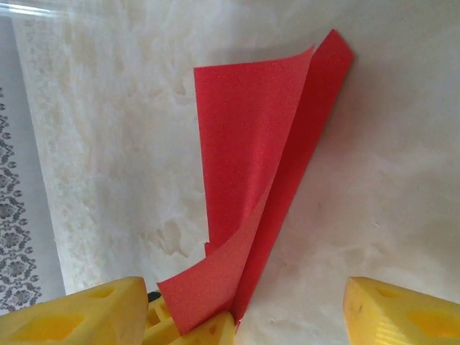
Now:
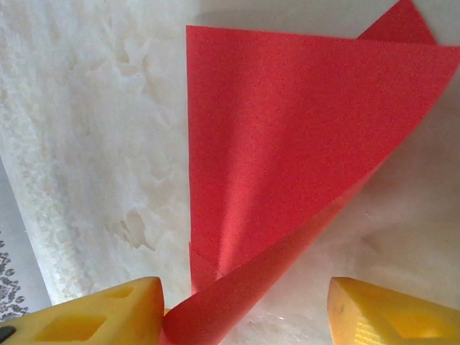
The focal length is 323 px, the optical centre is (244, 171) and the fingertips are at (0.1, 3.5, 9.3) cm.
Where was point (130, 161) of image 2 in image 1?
[175, 176]
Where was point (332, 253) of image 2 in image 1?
[347, 256]
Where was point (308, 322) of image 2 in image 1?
[325, 319]
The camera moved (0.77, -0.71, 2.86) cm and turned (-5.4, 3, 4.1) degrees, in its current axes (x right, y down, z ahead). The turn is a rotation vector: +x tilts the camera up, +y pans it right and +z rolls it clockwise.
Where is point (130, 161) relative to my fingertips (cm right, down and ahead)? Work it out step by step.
In image 1: (175, 176)
Lens distortion: small
Corrected for the turn = (175, 176) rotated by (5.4, -3, -4.1) degrees = (156, 151)
Parallax in x = 156 - 130 = 26 px
Pixels from centre = 156 - 244 = -88 px
Depth = (focal length * move right - pixels from centre * move ahead) / parallax = (323 * 0.77 - (-88) * 2.86) / 26 = (248.71 - (-251.68)) / 26 = 500.39 / 26 = 19.2 cm
Right of the camera = (x - centre x) * depth / focal length = (130 - 244) * 19.2 / 323 = -6.8 cm
Down from the camera = (y - centre y) * depth / focal length = (161 - 171) * 19.2 / 323 = -0.6 cm
Offset = (right, down, depth) - fingertips = (-6.8, -0.6, 19.2) - (0.1, 3.5, 9.3) = (-6.9, -4.1, 9.9) cm
Between the fingers? no
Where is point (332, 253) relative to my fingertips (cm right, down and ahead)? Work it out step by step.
In image 1: (347, 256)
Lens distortion: small
Corrected for the turn = (347, 256) rotated by (5.4, -3, -4.1) degrees = (331, 216)
Parallax in y = 216 - 253 = -37 px
Pixels from centre = 216 - 171 = 45 px
Depth = (focal length * move down - pixels from centre * move ahead) / parallax = (323 * (-0.71) - 45 * 2.86) / (-37) = (-229.33 - 128.7) / (-37) = -358.03 / (-37) = 9.7 cm
Right of the camera = (x - centre x) * depth / focal length = (332 - 244) * 9.7 / 323 = 2.6 cm
Down from the camera = (y - centre y) * depth / focal length = (253 - 171) * 9.7 / 323 = 2.5 cm
Offset = (right, down, depth) - fingertips = (2.6, 2.5, 9.7) - (0.1, 3.5, 9.3) = (2.5, -1.0, 0.4) cm
Between the fingers? maybe
